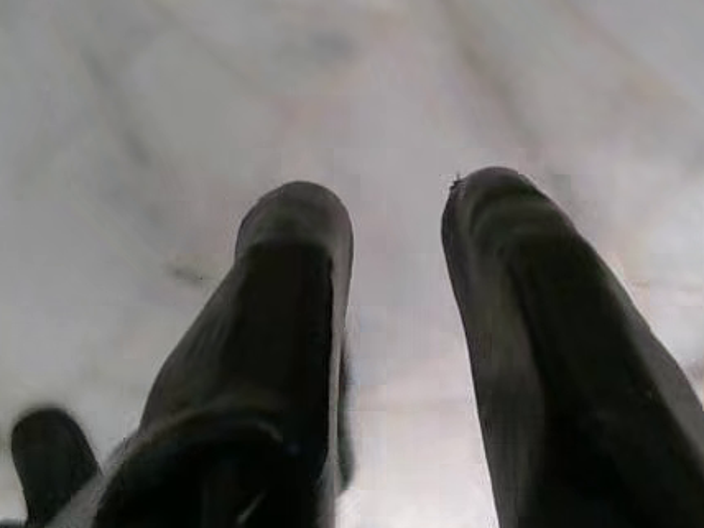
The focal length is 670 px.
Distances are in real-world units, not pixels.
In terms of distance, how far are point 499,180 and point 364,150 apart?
510mm

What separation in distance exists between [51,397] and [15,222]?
165 millimetres

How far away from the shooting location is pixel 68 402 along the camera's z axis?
0.62 m

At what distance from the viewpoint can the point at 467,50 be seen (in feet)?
1.96

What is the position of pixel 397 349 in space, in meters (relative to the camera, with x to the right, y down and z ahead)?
(0.041, 0.078, 0.599)

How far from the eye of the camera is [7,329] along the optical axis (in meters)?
0.62

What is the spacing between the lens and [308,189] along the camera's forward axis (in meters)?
0.10

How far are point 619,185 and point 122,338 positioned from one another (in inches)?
18.90

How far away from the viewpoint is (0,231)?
2.032 feet

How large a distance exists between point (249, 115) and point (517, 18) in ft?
0.86

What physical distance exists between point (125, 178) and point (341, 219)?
0.56 metres

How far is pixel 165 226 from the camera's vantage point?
24.06 inches

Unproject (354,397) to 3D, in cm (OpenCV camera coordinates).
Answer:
(0.2, 12.3, 60.3)

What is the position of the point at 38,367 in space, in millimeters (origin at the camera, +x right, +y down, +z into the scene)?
(-291, 96, 620)

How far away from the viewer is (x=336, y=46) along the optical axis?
0.60 metres

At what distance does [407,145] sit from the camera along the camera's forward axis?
0.60 meters

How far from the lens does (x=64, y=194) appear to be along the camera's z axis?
61.6 centimetres

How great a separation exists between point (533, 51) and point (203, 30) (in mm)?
304
